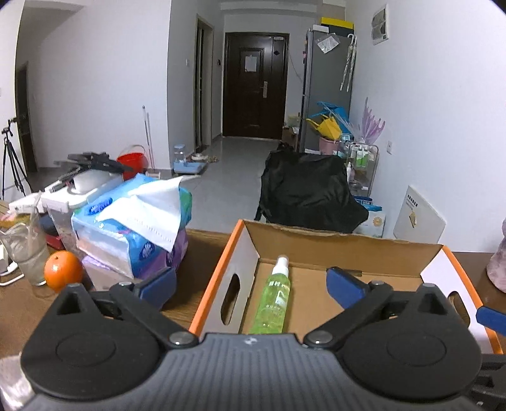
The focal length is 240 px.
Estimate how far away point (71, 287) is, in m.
0.075
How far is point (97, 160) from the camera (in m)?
0.256
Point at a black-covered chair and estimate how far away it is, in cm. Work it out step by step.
Position in the image: (306, 193)
Opposite edges: (260, 180), (353, 196)
Size in the image = sqrt((353 - 260)**2 + (196 - 180)**2) = 94 px
Actual size ~ 51.7 cm
Distance = focal length * actual size / size in the image = 240 * 51.7 / 94 = 132.0 cm
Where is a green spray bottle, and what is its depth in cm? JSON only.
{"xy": [274, 297], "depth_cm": 25.6}
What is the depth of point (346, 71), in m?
2.203
